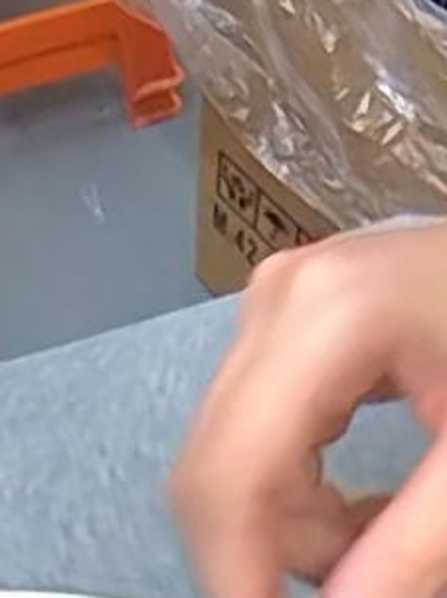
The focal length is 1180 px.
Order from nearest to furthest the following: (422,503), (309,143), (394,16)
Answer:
(422,503) < (394,16) < (309,143)

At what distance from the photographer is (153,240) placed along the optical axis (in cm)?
116.5

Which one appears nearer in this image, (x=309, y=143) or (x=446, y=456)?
(x=446, y=456)

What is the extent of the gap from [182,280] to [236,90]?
18.11 inches

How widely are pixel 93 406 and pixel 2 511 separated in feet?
0.150

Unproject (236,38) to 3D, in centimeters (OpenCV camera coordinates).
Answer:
(0.9, -16.9, 76.1)

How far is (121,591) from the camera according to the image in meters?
0.370

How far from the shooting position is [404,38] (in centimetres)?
64.1

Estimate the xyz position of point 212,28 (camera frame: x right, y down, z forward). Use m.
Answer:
(-0.007, -0.175, 0.755)

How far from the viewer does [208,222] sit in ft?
3.289

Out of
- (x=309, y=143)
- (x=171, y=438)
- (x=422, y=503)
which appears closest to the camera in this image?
(x=422, y=503)

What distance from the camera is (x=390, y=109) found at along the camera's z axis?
67.3 centimetres

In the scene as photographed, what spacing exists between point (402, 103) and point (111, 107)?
569mm

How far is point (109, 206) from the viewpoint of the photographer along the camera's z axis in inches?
45.14

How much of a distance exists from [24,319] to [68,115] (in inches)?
8.24

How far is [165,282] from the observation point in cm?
118.6

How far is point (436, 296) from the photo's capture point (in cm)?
23.0

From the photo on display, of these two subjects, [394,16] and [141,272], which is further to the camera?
[141,272]

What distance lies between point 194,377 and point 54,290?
0.777 meters

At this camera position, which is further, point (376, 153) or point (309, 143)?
point (309, 143)

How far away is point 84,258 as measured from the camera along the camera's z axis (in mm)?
1146

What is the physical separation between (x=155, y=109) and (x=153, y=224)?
13.4cm

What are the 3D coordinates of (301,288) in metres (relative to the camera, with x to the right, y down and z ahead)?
(0.015, -0.002, 0.229)
